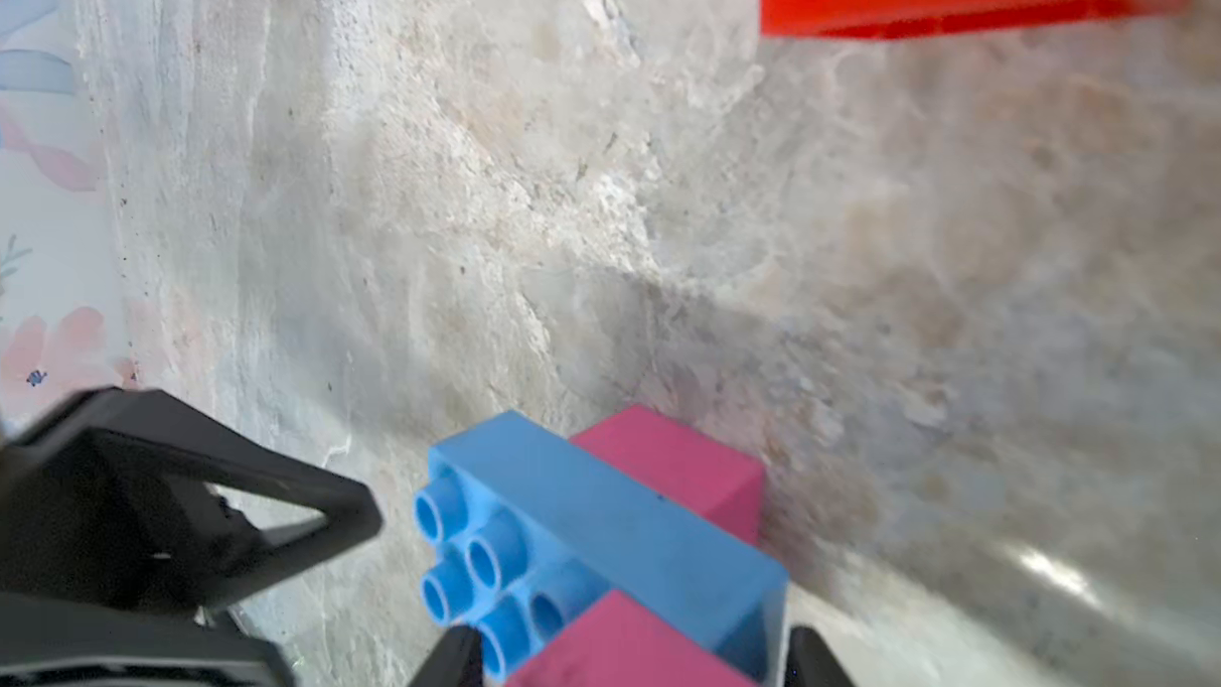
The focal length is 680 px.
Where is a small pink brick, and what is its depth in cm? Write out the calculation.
Pixel: (655, 449)
Edge pixels: (606, 420), (760, 505)
Apparent size = sqrt((760 - 606)^2 + (505 - 420)^2) = 176 px
True size ≈ 3.2 cm
Distance = focal length * true size / apparent size = 680 * 3.2 / 176 = 12.4 cm
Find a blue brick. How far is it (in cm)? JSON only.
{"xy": [548, 530], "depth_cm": 10.1}
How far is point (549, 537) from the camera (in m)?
0.100
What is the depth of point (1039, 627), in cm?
9.2
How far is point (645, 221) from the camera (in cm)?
12.7
